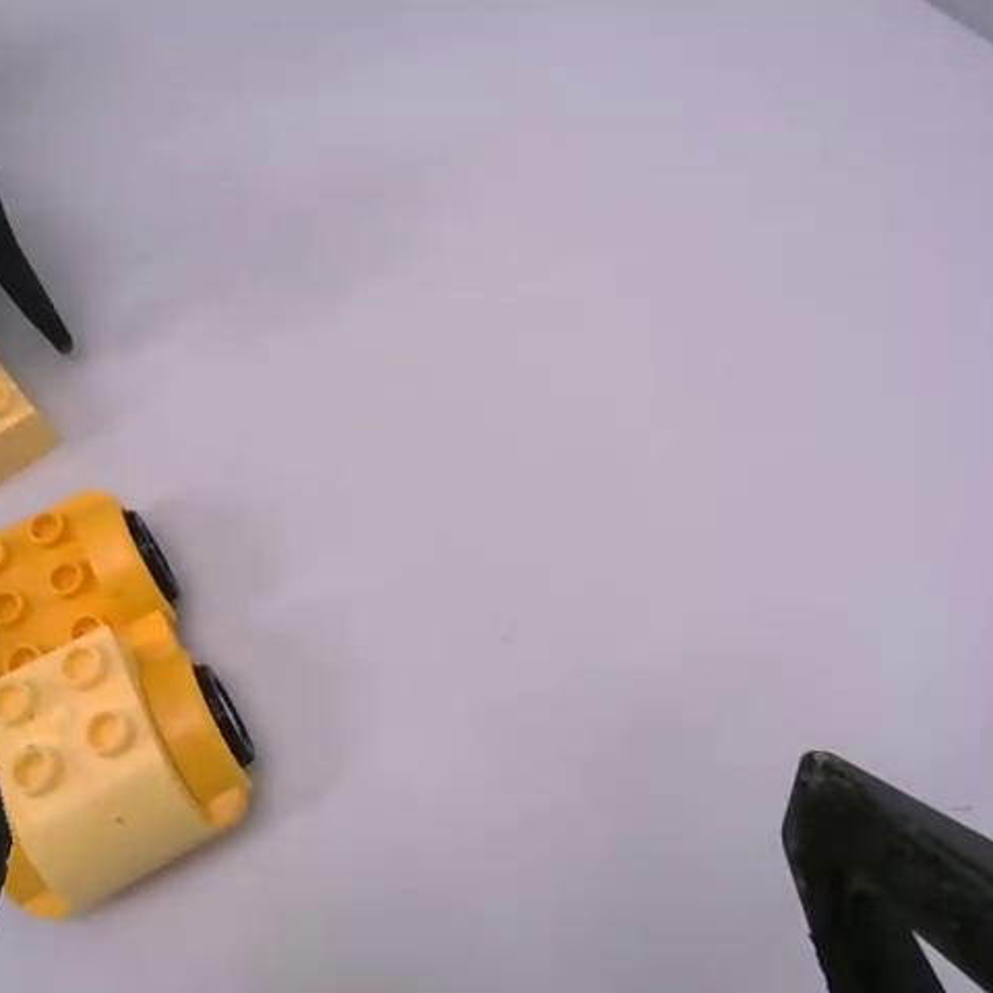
the pale yellow blk at (89,768) left or right of hand: left
viewer distance to the pale yellow blk at (89,768): 0.167 m
